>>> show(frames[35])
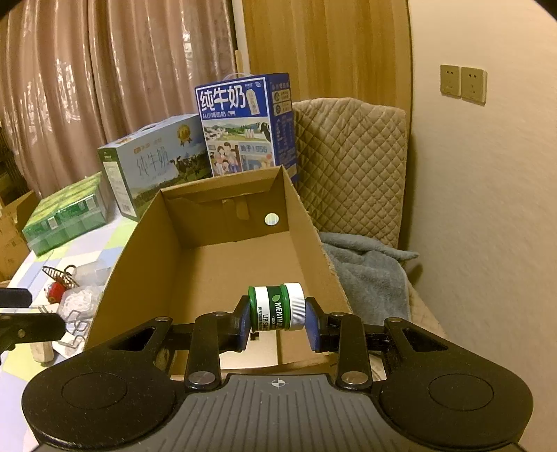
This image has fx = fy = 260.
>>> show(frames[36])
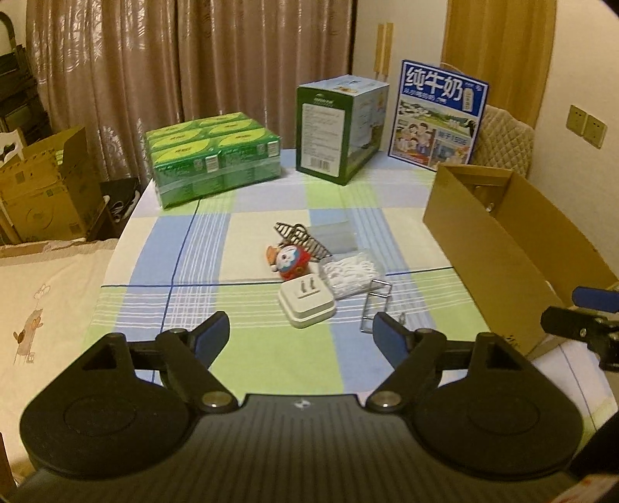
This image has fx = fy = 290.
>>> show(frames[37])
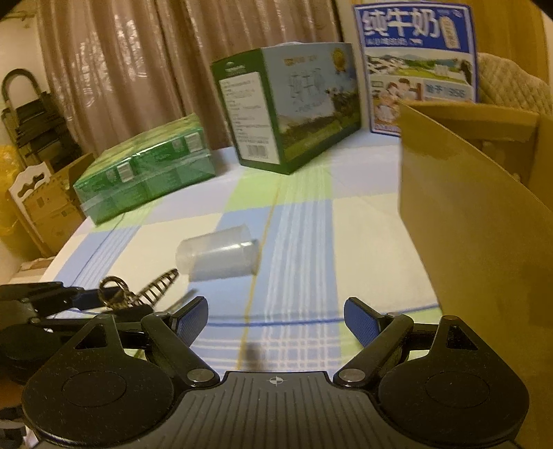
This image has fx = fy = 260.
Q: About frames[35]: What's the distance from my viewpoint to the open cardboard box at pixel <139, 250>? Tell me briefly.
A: The camera is 29.3 cm from the open cardboard box at pixel <139, 250>.
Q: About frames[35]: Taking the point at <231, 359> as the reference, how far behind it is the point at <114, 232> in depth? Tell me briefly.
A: Just about 27.9 cm.
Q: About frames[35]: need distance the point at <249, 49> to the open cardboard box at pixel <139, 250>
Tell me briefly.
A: roughly 56.5 cm
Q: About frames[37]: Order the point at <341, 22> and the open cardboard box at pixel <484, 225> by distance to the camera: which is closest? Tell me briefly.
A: The open cardboard box at pixel <484, 225>.
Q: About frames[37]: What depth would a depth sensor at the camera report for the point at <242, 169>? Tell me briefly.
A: The depth is 44.1 cm.
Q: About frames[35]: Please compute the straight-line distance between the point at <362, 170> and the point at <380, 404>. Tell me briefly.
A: Straight line: 73.0 cm.
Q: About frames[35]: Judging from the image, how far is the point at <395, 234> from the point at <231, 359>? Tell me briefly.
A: Roughly 71.0 cm.
